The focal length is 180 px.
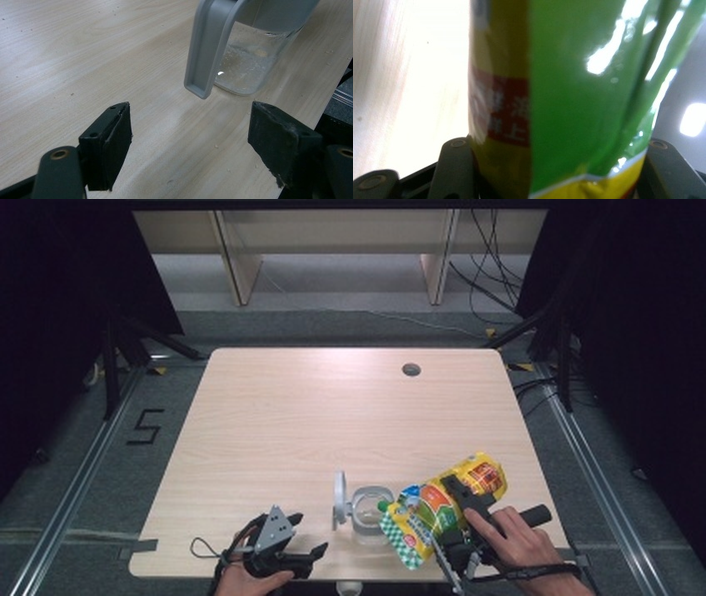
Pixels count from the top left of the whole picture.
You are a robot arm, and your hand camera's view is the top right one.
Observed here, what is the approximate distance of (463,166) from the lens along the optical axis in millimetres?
64

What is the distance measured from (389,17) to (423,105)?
0.090 meters

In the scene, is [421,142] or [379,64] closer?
[379,64]

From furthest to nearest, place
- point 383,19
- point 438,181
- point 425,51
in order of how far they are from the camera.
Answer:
point 425,51, point 383,19, point 438,181

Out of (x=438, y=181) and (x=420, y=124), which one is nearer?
(x=438, y=181)

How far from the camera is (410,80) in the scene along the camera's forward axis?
17.3 centimetres

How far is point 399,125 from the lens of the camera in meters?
0.178

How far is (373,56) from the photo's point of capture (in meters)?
0.141

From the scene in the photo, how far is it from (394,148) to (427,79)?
7.8cm

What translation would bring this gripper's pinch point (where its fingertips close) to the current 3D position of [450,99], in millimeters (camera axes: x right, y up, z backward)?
(-107, 7, -114)

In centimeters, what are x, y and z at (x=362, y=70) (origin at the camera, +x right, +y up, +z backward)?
(-12.7, 2.2, -13.7)

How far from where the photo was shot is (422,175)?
0.070m

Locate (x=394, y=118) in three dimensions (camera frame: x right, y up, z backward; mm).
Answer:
(-129, -19, -171)

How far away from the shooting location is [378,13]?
0.135m

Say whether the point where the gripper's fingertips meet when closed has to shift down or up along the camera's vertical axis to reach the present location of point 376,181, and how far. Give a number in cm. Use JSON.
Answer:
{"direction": "down", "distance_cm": 2.0}

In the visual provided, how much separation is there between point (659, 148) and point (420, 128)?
0.216m

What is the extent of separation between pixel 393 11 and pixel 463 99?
12.6cm

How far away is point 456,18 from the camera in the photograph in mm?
197

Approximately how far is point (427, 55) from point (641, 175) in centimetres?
19.7

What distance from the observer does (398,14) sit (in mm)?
146

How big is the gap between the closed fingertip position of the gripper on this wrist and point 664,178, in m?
0.068

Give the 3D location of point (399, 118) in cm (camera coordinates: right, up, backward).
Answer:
(-12.6, -1.9, -17.6)

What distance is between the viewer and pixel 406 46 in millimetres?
160

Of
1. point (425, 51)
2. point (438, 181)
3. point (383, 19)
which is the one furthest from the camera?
point (425, 51)

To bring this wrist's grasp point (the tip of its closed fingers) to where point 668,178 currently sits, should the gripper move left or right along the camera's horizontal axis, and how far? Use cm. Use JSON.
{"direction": "right", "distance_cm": 3.6}

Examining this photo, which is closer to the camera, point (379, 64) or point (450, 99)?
point (379, 64)

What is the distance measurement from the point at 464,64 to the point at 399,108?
90 millimetres
